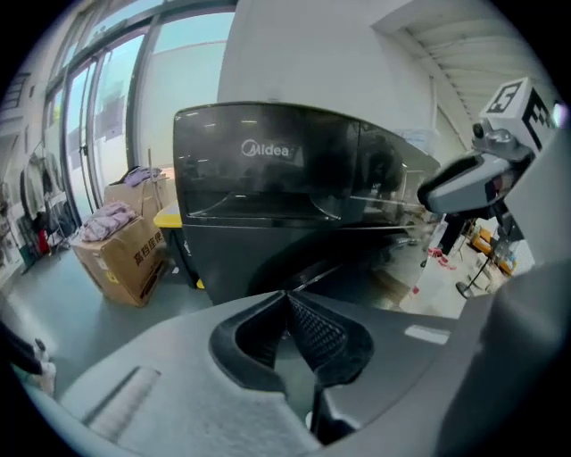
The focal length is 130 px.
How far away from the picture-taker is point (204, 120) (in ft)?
0.334

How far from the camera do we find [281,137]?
4.71 inches

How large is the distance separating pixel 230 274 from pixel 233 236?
2.89 inches

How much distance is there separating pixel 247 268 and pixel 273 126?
0.186 metres

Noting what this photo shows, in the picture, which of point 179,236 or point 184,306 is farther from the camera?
point 184,306

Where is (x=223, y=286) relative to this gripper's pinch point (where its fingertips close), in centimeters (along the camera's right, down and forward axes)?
(-11.6, 5.3, 10.3)

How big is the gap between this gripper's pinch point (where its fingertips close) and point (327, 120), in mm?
168

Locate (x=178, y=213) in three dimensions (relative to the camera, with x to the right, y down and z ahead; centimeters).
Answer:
(-49.6, -5.9, 53.2)

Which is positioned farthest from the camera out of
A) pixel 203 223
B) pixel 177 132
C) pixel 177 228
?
pixel 177 228

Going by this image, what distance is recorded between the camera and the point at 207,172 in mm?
127

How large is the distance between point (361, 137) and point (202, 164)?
0.180 m

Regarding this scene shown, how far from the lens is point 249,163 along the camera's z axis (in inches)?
5.06

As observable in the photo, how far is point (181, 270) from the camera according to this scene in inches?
27.03

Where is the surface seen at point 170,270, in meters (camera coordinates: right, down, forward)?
(-0.899, 0.350, 0.843)

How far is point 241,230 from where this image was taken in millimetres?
163

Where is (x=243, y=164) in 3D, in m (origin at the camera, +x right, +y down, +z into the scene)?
(-0.043, -0.064, 0.128)

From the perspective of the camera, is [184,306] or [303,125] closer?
[303,125]

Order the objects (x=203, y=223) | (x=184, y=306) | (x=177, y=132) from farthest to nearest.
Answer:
1. (x=184, y=306)
2. (x=203, y=223)
3. (x=177, y=132)

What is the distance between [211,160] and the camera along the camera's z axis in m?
0.122

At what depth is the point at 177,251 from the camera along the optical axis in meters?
0.597

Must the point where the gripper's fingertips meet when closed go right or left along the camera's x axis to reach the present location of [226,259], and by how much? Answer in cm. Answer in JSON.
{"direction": "left", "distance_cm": 9.4}

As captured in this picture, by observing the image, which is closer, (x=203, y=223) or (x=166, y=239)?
(x=203, y=223)

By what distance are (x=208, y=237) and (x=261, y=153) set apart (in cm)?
12.4

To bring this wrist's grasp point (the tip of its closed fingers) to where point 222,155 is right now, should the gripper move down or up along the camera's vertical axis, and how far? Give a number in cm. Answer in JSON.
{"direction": "up", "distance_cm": 12.5}

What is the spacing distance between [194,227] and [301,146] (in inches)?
6.26

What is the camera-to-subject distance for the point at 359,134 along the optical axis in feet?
0.410

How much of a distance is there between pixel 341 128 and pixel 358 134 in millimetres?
23
